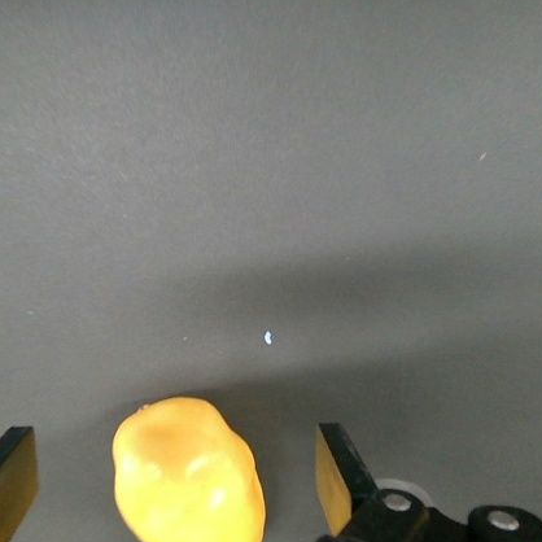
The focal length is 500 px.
The axial distance from the jaws to the potato at (187,485) is 5.7 cm.
In the gripper frame, the potato at (187,485)'s up/down displacement from the approach line is 3.9 cm down.
